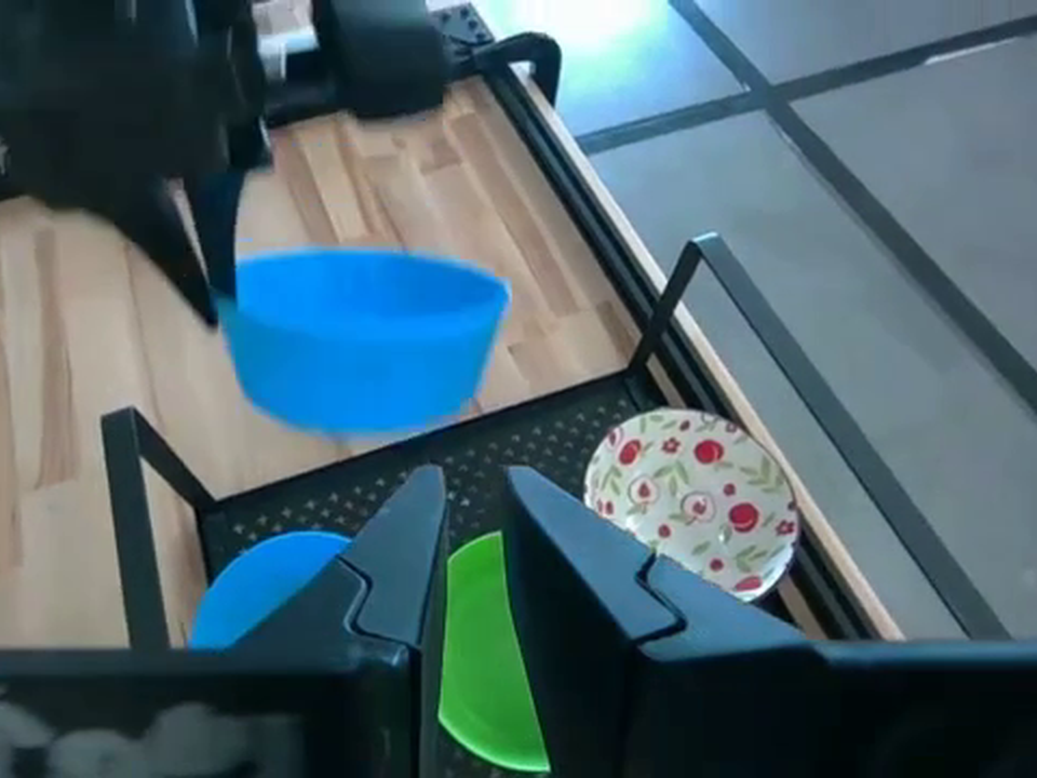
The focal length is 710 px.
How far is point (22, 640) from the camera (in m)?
0.423
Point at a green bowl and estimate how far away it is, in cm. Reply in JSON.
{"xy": [491, 722], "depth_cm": 38.5}
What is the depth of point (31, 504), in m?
0.466
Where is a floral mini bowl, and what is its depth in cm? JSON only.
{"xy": [688, 485], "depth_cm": 44.2}
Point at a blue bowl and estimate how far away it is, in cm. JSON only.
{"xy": [385, 333], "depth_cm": 23.3}
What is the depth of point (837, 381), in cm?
144.6
